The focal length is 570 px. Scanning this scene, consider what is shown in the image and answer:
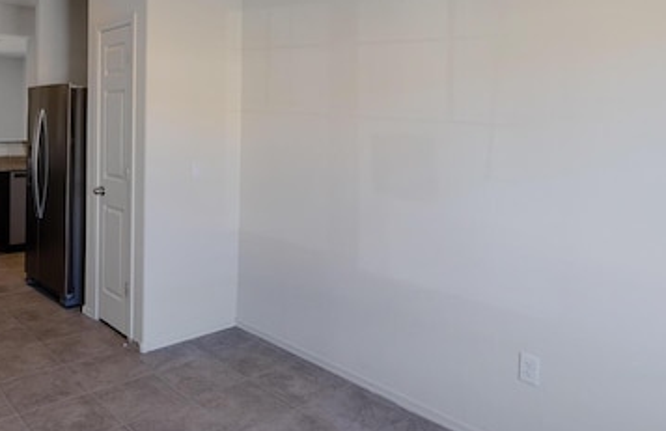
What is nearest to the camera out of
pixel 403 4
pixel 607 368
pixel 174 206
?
pixel 607 368

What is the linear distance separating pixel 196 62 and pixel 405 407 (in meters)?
2.37

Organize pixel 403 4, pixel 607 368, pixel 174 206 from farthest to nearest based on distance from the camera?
1. pixel 174 206
2. pixel 403 4
3. pixel 607 368

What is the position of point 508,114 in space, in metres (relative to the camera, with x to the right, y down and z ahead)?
(0.74, -0.45, 2.66)

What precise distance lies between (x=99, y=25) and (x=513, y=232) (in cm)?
294

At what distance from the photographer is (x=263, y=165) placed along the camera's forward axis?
377cm

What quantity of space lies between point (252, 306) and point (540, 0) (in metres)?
2.54

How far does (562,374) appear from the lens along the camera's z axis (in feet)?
8.59

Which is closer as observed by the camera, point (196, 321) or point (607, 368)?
point (607, 368)

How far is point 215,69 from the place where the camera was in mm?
3701

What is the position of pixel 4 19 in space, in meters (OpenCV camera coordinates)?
(-3.52, -2.10, 5.50)

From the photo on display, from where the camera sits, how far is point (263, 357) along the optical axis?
3653 millimetres

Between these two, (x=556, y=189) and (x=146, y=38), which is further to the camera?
(x=146, y=38)

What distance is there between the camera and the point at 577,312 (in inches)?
101

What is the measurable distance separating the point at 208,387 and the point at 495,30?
2.33 meters

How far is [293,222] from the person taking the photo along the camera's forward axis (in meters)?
3.62

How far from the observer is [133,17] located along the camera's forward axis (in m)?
3.37

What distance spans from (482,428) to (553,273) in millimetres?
826

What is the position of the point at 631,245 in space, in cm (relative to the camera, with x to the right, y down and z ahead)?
(109, 10, 240)

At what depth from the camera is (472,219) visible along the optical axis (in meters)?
2.82

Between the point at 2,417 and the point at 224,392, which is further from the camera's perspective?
the point at 224,392

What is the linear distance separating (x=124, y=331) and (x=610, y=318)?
2.77 meters

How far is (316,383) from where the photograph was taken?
11.1ft
